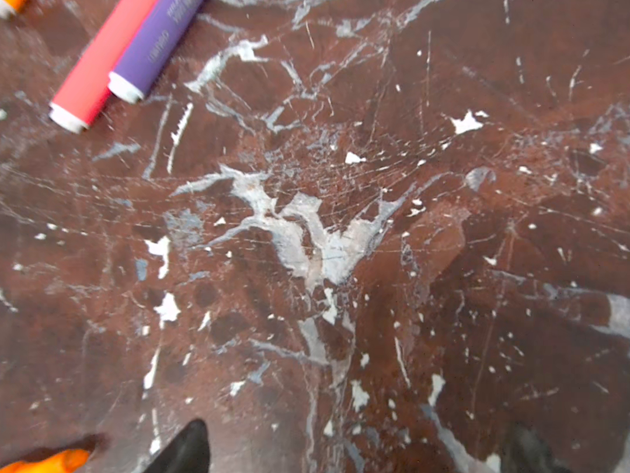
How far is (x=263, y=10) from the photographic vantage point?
187mm

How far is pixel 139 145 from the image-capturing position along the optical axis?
18.4 cm

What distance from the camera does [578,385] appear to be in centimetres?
13.6

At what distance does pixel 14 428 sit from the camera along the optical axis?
0.557 ft

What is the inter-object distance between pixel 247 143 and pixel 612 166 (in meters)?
0.152

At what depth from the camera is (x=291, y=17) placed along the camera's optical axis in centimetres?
18.4

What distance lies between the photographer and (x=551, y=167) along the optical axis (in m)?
0.151

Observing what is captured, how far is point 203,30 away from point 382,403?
17.5 cm

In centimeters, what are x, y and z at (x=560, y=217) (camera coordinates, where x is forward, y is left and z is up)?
(14.7, -9.7, 0.7)

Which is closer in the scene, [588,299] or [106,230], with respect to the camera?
[588,299]

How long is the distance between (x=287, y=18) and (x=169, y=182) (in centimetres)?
9.0

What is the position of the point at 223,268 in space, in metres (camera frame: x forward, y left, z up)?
(0.167, 0.037, -0.012)

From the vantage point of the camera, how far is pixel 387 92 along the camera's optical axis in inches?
6.65

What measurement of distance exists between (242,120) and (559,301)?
0.148 metres

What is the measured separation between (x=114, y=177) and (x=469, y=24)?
0.563ft

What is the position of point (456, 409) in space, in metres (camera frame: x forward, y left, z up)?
(0.142, -0.052, -0.058)

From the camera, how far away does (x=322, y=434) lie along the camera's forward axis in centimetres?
14.8

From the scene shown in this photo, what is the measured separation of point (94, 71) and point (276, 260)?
0.374ft

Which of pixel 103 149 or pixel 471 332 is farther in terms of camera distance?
pixel 103 149

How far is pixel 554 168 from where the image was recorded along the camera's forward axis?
15.1cm

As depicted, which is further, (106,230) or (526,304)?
(106,230)
